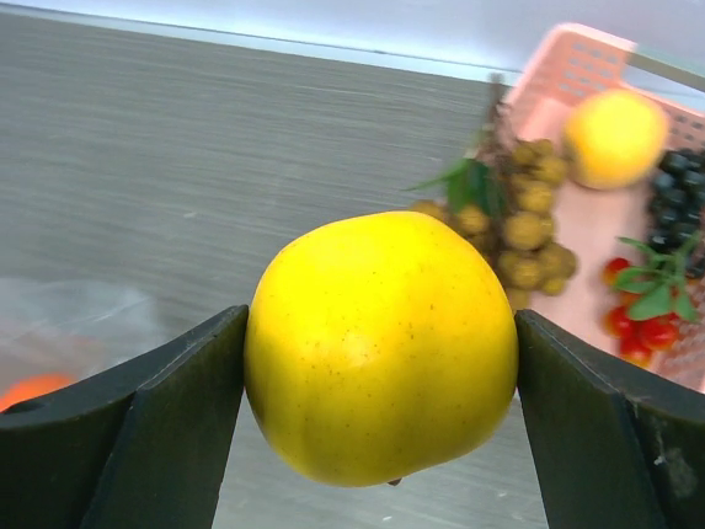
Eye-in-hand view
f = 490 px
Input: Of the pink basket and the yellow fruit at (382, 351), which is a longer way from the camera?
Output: The pink basket.
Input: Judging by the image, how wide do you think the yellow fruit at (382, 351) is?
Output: 7.3cm.
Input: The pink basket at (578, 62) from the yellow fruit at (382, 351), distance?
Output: 39.5cm.
